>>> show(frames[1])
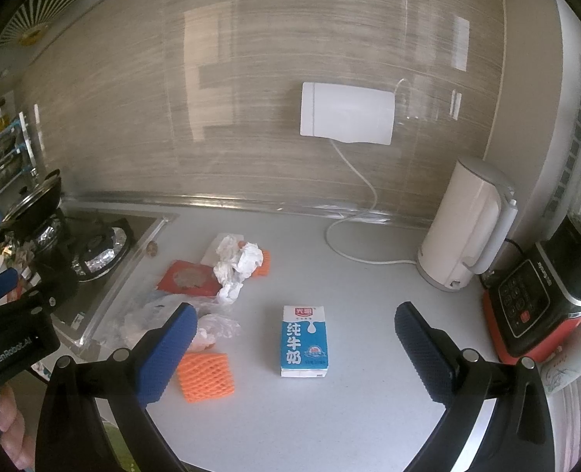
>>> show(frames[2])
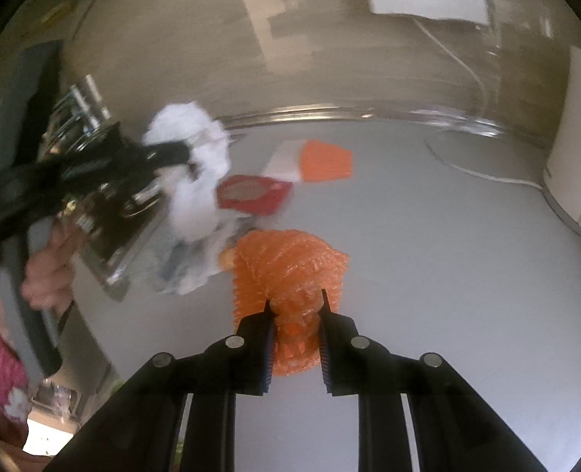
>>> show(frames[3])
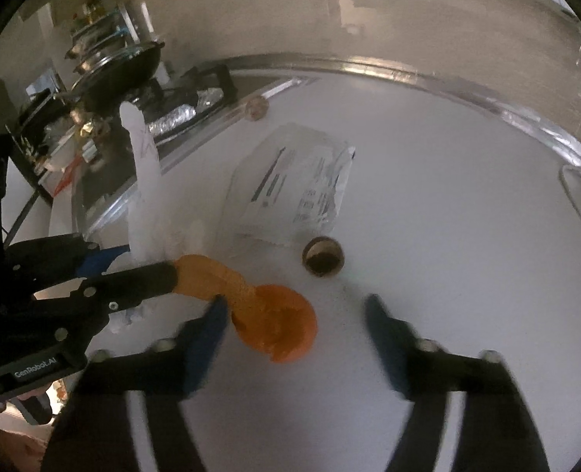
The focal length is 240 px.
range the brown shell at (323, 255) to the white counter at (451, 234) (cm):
9.1
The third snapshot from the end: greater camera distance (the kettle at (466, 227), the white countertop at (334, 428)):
kettle
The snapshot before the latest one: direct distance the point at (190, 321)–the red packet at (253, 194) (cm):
18.3
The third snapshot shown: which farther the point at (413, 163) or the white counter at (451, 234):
point at (413, 163)
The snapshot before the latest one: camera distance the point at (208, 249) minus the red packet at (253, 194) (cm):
-6.5
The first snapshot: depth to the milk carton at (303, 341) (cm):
30.6
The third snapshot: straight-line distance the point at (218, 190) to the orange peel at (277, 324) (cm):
14.5
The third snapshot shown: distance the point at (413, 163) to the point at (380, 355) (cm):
16.4
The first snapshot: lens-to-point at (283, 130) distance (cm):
48.8
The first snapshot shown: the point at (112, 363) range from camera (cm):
5.7
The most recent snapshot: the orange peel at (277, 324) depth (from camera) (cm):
9.7
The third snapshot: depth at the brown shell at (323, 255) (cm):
13.2
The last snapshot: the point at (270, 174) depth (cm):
19.9
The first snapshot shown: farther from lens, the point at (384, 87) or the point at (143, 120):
point at (143, 120)
